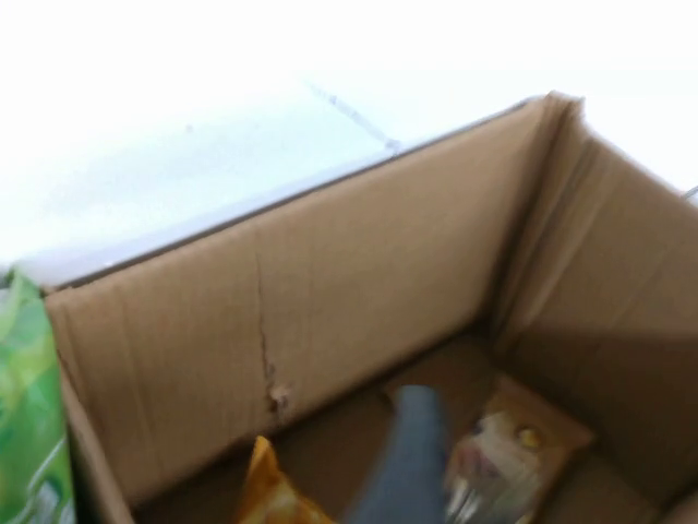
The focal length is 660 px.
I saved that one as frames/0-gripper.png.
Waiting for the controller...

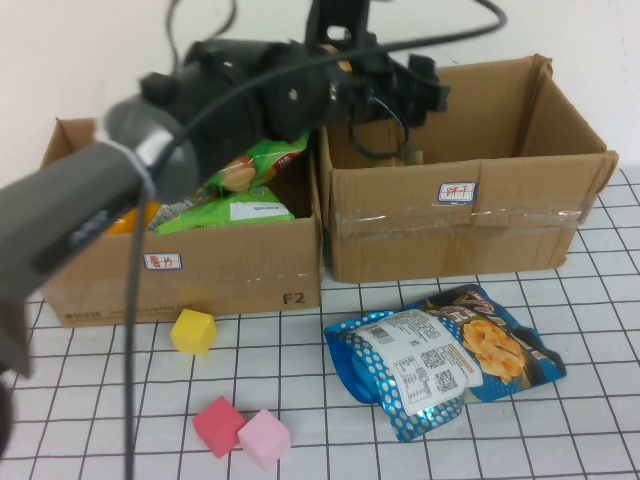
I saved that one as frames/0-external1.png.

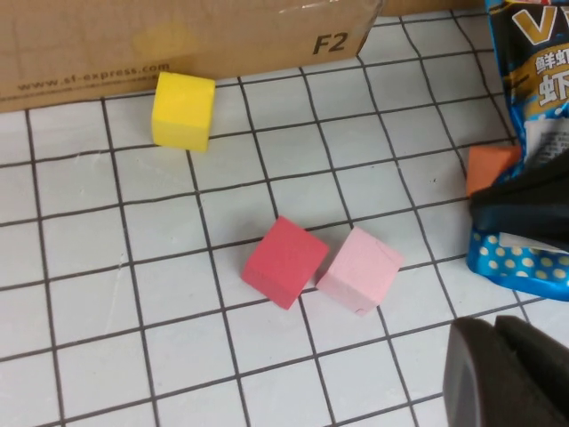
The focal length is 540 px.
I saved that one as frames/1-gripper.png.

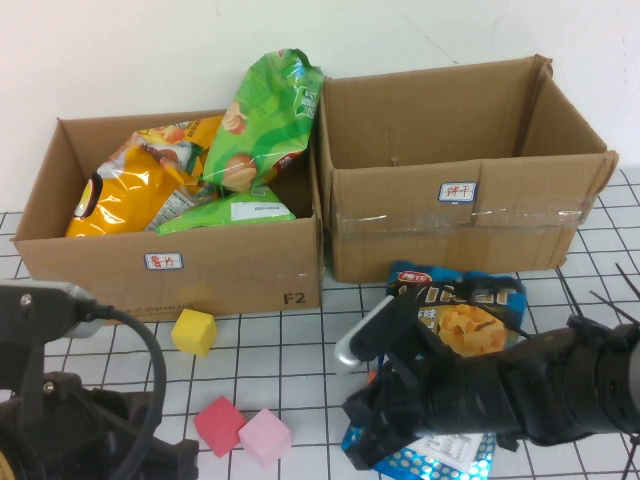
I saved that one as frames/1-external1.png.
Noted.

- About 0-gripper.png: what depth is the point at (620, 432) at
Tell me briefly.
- About 0.408 m.
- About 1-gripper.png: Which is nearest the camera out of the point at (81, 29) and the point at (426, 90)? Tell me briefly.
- That would be the point at (81, 29).
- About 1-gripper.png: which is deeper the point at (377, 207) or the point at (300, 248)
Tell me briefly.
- My answer is the point at (377, 207).
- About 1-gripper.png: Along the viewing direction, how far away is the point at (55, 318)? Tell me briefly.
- About 0.310 m from the camera.
